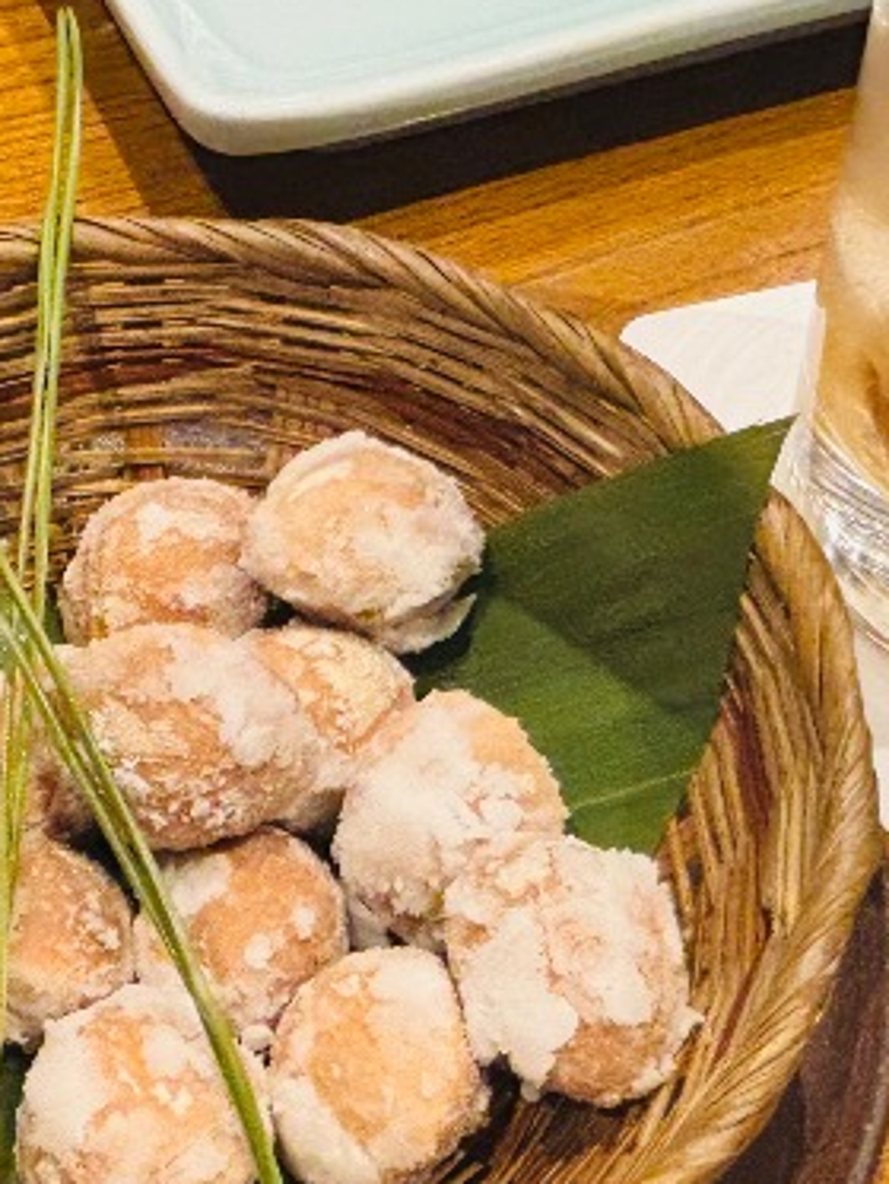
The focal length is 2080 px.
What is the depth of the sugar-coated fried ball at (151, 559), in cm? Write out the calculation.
Edge pixels: (60, 598), (267, 600)
True size ≈ 2.4 cm
Size in the image = √((267 - 60)² + (600 - 598)²) = 207 px
Distance = focal length × true size / size in the image = 2080 × 2.4 / 207 = 24.1 cm
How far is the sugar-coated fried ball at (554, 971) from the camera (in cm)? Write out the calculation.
Edge pixels: (573, 836), (574, 1102)
True size ≈ 2.7 cm
Size in the image = √((574 - 573)² + (1102 - 836)²) = 266 px
Distance = focal length × true size / size in the image = 2080 × 2.7 / 266 = 21.1 cm
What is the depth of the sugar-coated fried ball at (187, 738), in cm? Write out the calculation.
Edge pixels: (147, 625), (247, 835)
True size ≈ 2.5 cm
Size in the image = √((247 - 147)² + (835 - 625)²) = 233 px
Distance = focal length × true size / size in the image = 2080 × 2.5 / 233 = 22.3 cm
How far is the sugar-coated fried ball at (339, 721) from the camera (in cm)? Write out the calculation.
Edge pixels: (298, 619), (298, 831)
True size ≈ 2.5 cm
Size in the image = 831 - 619 = 212 px
Distance = focal length × true size / size in the image = 2080 × 2.5 / 212 = 24.5 cm
